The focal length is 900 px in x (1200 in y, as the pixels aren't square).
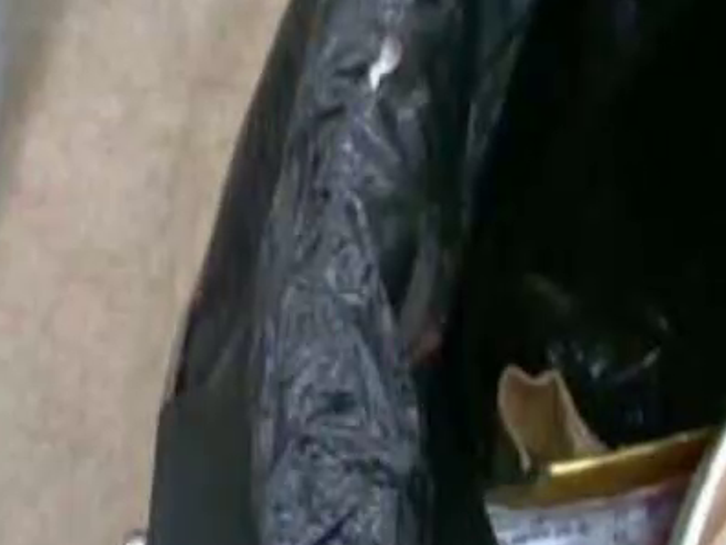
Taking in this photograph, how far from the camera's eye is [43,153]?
587 mm

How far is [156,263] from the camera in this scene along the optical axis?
1.807 ft

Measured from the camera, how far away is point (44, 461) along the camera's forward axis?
1.622ft

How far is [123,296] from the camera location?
1.772 ft

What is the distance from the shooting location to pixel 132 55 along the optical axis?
2.042 feet

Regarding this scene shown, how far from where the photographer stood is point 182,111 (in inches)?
23.67

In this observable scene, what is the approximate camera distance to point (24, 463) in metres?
0.493

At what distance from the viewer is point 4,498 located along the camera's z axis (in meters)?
0.484

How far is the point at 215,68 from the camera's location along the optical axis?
617 mm
